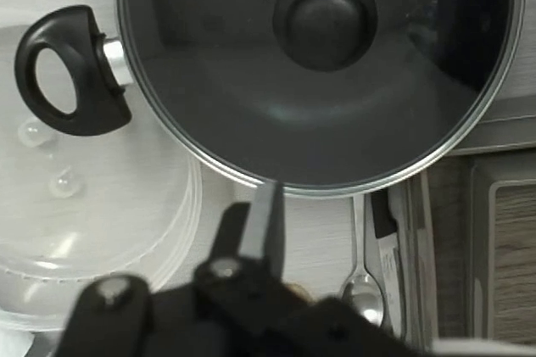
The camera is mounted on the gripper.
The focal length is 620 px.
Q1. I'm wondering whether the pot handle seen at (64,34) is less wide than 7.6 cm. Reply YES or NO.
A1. YES

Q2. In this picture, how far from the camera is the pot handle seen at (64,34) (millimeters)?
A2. 378 mm

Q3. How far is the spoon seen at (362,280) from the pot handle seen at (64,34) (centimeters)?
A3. 33.1 cm

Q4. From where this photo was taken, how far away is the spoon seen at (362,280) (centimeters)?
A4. 56.8 cm

